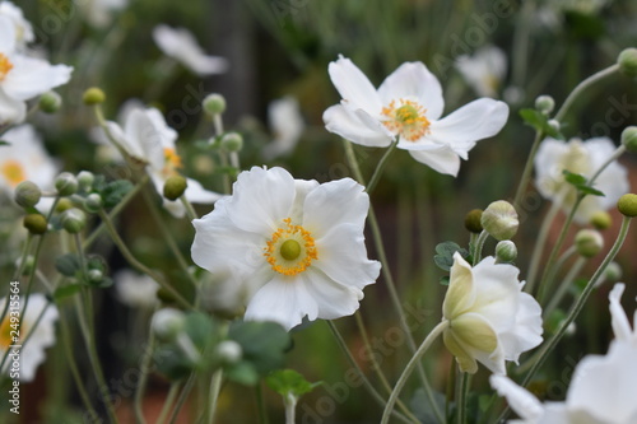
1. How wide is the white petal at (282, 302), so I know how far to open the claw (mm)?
25 millimeters.
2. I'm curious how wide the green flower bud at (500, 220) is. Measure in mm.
13 millimeters.
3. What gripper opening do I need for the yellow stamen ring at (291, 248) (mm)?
19 millimeters.
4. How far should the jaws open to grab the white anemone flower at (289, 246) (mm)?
69 millimeters.
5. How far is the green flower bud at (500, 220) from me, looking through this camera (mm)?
418 millimeters.
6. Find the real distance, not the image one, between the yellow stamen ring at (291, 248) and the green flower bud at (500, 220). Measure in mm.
77 millimeters.
